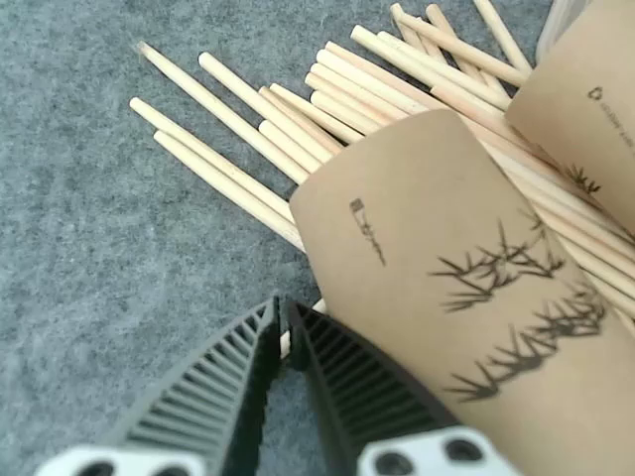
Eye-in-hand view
Figure out whether the point at 511,173 or the point at 384,188 is nearer the camera. Tell me briefly.

Should be the point at 384,188.

How far is the point at 176,407 to the wooden chopsticks @ 255,97? In inches, please. Answer in a sentence.

They're about 4.5 inches apart.

If I'm looking through this camera, how far away is the wooden chopsticks @ 255,97? In inches, please. Answer in a sentence.

It's about 6.5 inches away.

What's the distance to the point at 150,101 from the camera position? In inches, please. Tell me briefly.

Maybe 6.5 inches.

Calculate the distance from the point at 511,173 to the point at 384,188. In inches, please. Tell me briefly.

Approximately 3.1 inches.

